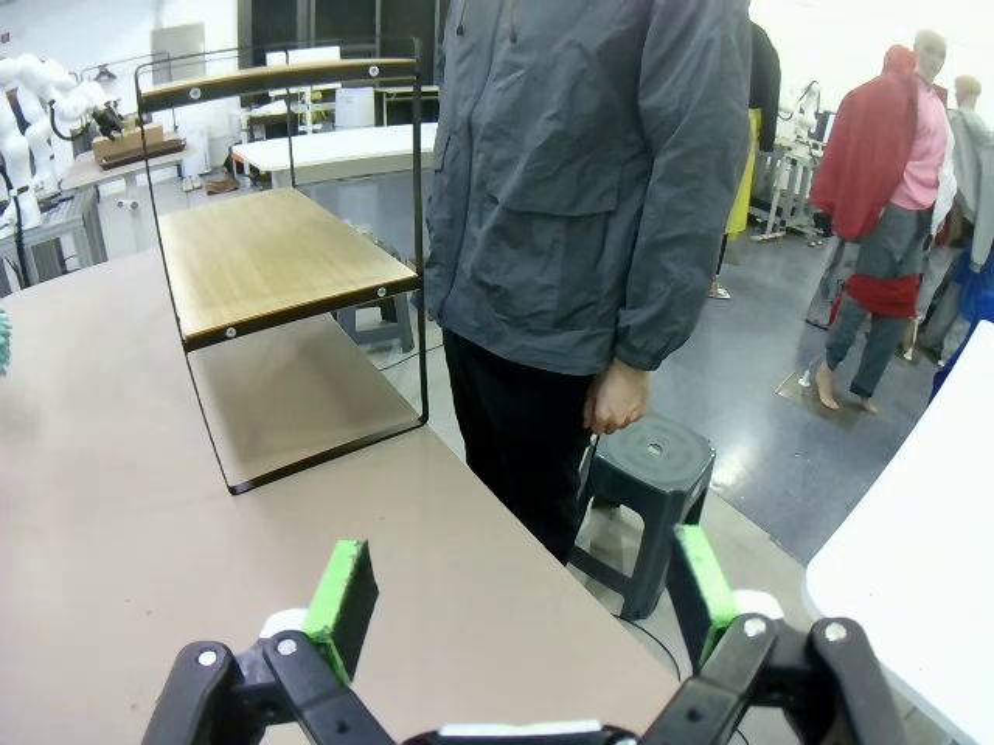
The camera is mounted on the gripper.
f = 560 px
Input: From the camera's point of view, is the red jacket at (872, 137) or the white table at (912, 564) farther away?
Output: The red jacket.
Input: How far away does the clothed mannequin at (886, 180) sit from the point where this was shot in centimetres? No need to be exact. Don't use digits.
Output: One hundred sixty-two centimetres.
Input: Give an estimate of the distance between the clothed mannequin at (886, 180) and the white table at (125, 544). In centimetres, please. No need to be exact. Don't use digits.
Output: Two hundred thirty-three centimetres.
